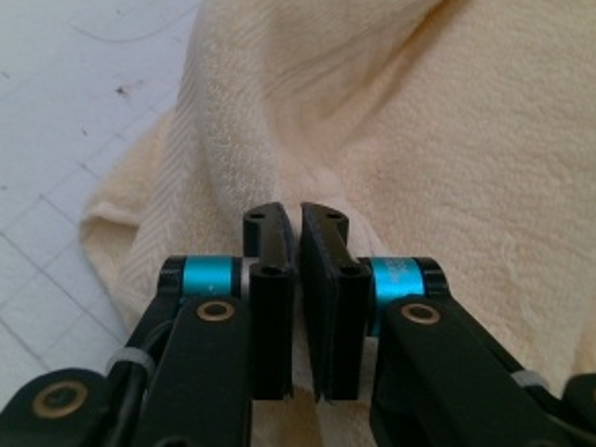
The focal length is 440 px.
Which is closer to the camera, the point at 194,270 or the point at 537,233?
the point at 194,270

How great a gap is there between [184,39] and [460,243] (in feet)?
0.520

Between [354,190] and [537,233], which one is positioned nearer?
[537,233]

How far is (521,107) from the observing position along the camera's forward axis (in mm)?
159

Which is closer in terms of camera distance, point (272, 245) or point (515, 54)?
point (272, 245)

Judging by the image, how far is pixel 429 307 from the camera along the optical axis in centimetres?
7.7

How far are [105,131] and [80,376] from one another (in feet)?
0.470

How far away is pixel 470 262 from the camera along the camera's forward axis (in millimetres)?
135

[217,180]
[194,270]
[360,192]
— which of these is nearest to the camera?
[194,270]

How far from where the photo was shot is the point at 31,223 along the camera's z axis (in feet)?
0.505

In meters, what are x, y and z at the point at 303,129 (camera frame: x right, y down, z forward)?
(0.001, -0.036, 0.172)

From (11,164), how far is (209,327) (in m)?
0.147

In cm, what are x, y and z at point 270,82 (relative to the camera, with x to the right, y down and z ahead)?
(-1.0, -4.9, 15.5)

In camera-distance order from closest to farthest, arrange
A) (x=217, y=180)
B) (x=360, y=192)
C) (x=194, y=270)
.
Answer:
(x=194, y=270)
(x=217, y=180)
(x=360, y=192)

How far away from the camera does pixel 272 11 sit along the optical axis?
5.61 inches

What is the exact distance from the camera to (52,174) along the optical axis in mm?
165

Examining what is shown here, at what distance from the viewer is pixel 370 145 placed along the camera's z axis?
6.88 inches

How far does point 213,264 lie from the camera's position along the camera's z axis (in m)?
0.086

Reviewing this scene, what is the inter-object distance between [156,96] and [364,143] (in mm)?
93

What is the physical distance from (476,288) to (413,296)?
0.058 m

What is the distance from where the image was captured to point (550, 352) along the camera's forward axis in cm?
12.0

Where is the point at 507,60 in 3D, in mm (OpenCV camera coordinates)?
(77, -60, 172)

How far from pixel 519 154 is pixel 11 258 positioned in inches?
6.89
